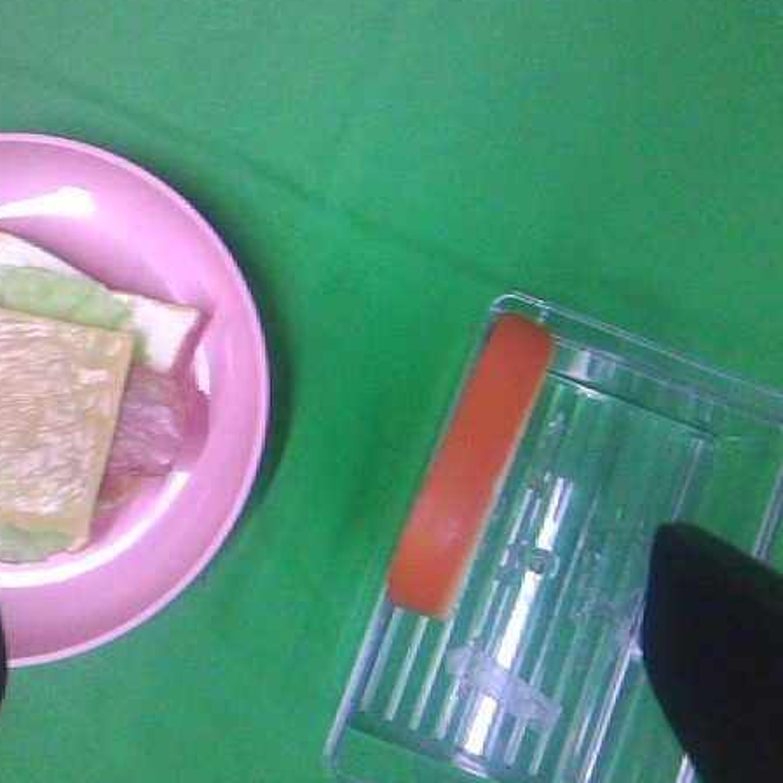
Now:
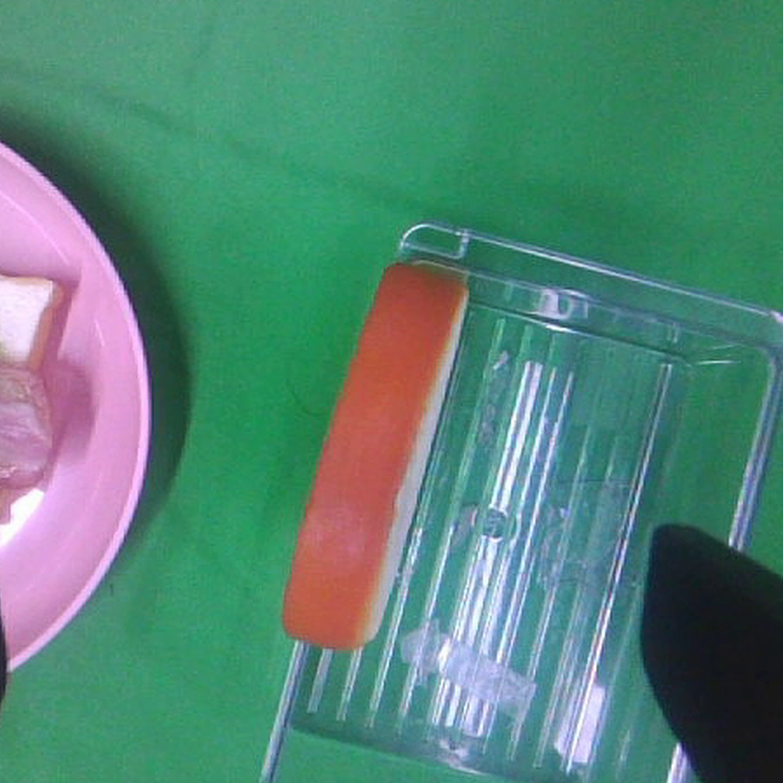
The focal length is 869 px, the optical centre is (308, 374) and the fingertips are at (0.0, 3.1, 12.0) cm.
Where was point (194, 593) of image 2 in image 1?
[273, 593]
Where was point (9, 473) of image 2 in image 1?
[145, 462]
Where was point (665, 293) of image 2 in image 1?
[704, 373]
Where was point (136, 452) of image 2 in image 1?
[249, 459]
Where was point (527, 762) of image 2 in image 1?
[548, 778]
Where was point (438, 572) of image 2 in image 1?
[487, 598]
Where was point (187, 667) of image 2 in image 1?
[260, 657]
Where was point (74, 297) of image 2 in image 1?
[207, 327]
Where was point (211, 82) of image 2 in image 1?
[342, 162]
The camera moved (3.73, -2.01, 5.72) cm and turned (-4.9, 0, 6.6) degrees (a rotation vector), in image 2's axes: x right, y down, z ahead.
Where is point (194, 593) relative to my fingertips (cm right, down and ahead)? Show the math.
Same point in image 1: (273, 593)
Lens distortion: small
Without the rotation = (273, 593) rotated by (4.9, 0, -6.6) degrees = (294, 518)
Shift in x = 294 − 194 = 100 px
Pixels from centre = 294 − 308 = -14 px
Depth = (focal length × move right − pixels from centre × move ahead) / shift = (869 × 3.73 − (-14) × 5.72) / 100 = (3241.37 − (-80.08)) / 100 = 3321.45 / 100 = 33.2 cm
Right of the camera = (x − centre x) × depth / focal length = (194 − 308) × 33.2 / 869 = -4.4 cm
Down from the camera = (y − centre y) × depth / focal length = (593 − 374) × 33.2 / 869 = 8.4 cm
From the fingertips = (right, down, depth) − fingertips = (-4.4, 8.4, 33.2) − (0.0, 3.1, 12.0) = (-4.4, 5.3, 21.2) cm
Is that point where the fingertips would close? no
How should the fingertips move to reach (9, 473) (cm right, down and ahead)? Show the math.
Same point in image 1: (145, 462)
Lens distortion: small
Without the rotation = (145, 462) rotated by (4.9, 0, -6.6) degrees = (153, 406)
Shift in x = 153 − 9 = 144 px
Pixels from centre = 153 − 308 = -155 px
Depth = (focal length × move right − pixels from centre × move ahead) / shift = (869 × 3.73 − (-155) × 5.72) / 144 = (3241.37 − (-886.6)) / 144 = 4127.97 / 144 = 28.7 cm
Right of the camera = (x − centre x) × depth / focal length = (9 − 308) × 28.7 / 869 = -9.9 cm
Down from the camera = (y − centre y) × depth / focal length = (473 − 374) × 28.7 / 869 = 3.3 cm
From the fingertips = (right, down, depth) − fingertips = (-9.9, 3.3, 28.7) − (0.0, 3.1, 12.0) = (-9.9, 0.2, 16.7) cm
Is that point where the fingertips would close? no
